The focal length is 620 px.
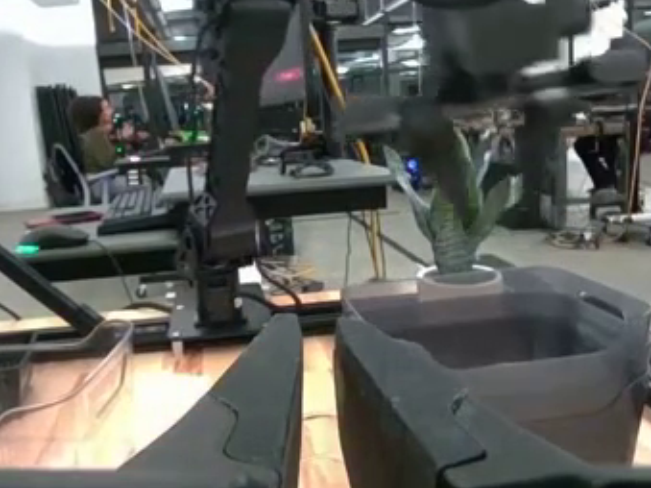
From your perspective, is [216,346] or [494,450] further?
[216,346]

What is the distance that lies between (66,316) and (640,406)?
60.0 cm

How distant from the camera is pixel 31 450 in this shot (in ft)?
1.741

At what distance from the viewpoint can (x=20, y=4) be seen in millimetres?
4803

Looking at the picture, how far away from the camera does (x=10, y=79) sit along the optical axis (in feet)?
15.986

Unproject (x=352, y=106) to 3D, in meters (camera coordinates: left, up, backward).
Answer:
(-0.015, 0.084, -0.380)

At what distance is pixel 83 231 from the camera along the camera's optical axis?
1132mm

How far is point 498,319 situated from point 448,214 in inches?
5.67

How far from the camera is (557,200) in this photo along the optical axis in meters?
4.203

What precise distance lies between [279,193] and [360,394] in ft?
3.380

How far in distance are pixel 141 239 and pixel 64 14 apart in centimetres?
461.4

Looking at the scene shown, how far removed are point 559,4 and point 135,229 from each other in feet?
2.973

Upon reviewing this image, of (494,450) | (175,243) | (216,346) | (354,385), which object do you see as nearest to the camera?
(494,450)

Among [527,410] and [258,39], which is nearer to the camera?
[527,410]

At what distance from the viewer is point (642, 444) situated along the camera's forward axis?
513mm

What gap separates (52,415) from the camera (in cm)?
58.4

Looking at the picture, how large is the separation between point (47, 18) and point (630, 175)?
4482 mm

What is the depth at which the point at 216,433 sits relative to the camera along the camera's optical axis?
0.064 m

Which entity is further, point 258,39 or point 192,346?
point 192,346

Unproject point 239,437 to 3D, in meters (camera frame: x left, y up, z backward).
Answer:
(0.009, -0.020, -0.064)

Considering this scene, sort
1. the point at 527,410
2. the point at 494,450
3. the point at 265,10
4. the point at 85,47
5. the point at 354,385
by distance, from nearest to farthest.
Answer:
the point at 494,450
the point at 354,385
the point at 527,410
the point at 265,10
the point at 85,47

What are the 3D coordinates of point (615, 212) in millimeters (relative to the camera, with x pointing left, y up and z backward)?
(-1817, 203, -4109)

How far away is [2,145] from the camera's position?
4.911m
